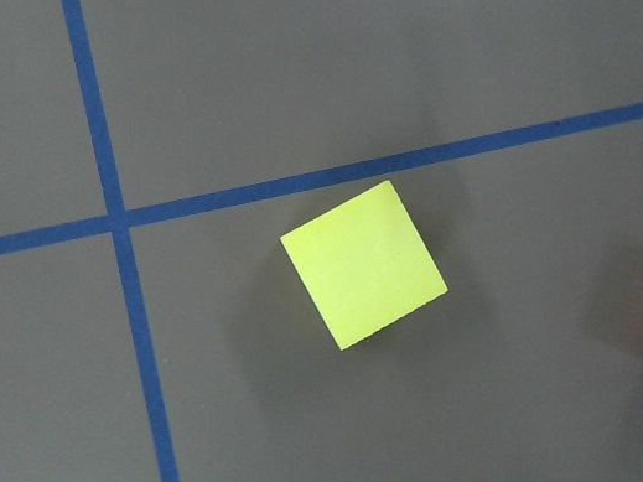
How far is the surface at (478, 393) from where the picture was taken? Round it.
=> 34 centimetres
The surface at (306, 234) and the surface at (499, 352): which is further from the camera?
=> the surface at (499, 352)
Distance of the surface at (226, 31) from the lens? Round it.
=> 32 centimetres
